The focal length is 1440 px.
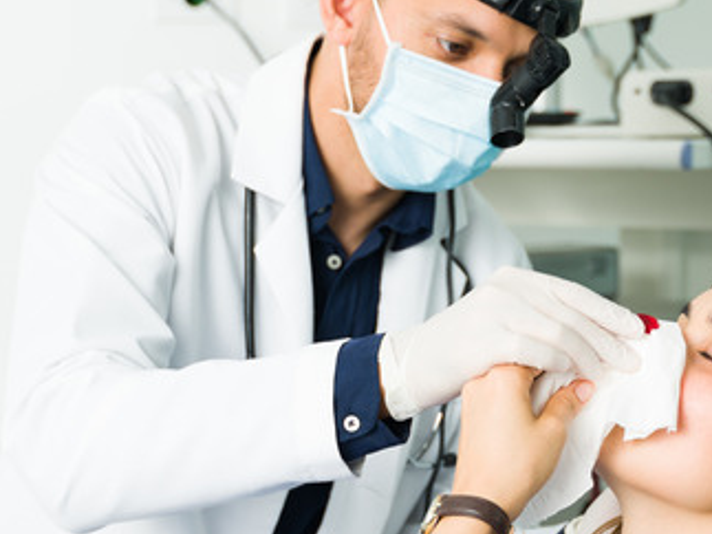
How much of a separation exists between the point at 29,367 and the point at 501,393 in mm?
427

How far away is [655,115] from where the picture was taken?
200 centimetres

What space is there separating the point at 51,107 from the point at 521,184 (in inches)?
34.4

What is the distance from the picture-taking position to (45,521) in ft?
4.64

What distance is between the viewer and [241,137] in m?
1.45

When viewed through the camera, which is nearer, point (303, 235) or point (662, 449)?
point (662, 449)

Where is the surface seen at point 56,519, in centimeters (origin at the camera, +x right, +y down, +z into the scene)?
(-25, 21, 120)

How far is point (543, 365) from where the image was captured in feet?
3.48

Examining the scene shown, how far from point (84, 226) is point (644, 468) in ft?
1.78

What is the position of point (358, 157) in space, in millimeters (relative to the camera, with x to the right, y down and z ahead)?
(3, -110, 1467)

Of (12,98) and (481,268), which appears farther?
(12,98)

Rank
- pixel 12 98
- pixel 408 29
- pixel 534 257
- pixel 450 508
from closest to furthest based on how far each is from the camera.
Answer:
1. pixel 450 508
2. pixel 408 29
3. pixel 534 257
4. pixel 12 98

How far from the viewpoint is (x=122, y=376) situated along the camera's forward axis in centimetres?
117

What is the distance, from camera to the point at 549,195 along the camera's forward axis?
2.30 m

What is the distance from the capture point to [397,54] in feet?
4.41

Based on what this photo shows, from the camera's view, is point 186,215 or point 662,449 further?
point 186,215

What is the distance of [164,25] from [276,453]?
1663 mm

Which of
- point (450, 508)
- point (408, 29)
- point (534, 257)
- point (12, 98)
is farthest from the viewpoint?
point (12, 98)

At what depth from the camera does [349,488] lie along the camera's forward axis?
1.43m

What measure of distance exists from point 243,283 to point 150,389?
301 millimetres

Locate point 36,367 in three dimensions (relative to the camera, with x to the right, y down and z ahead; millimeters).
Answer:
(-268, 85, 1239)

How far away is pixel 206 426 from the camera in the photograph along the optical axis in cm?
113

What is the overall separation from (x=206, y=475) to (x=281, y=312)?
32 centimetres
